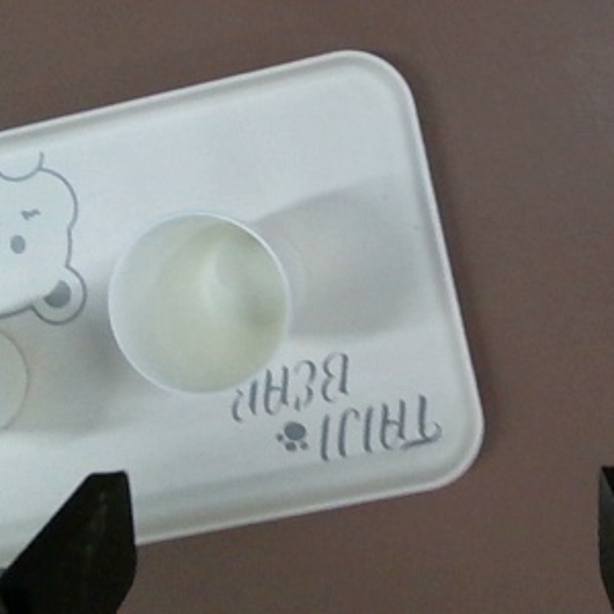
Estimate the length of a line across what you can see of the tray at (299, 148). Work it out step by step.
Actual span ~ 22.3 cm
Edges: (116, 107), (204, 530)
Span in the image = sqrt((204 - 116)**2 + (530 - 107)**2) = 432 px
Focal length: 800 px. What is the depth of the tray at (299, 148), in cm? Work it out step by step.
Depth = focal length * actual span / span in the image = 800 * 22.3 / 432 = 41.3 cm
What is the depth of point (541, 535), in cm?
39.7
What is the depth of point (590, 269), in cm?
39.6
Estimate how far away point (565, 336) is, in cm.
39.7
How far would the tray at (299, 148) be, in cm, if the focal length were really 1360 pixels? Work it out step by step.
Depth = focal length * actual span / span in the image = 1360 * 22.3 / 432 = 70.2 cm
